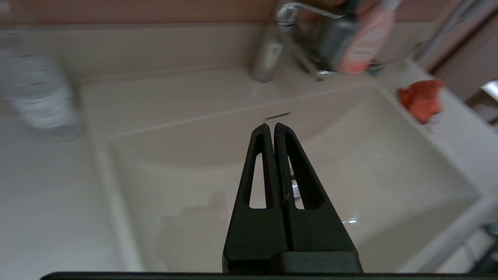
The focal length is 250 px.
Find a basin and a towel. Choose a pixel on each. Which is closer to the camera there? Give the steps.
Basin: at (186, 174), depth ≈ 44.3 cm
Towel: at (420, 98), depth ≈ 61.1 cm
Depths: 44.3 < 61.1
Answer: basin
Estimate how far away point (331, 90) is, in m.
0.529
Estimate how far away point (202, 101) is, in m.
0.419
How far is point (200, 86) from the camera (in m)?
0.440
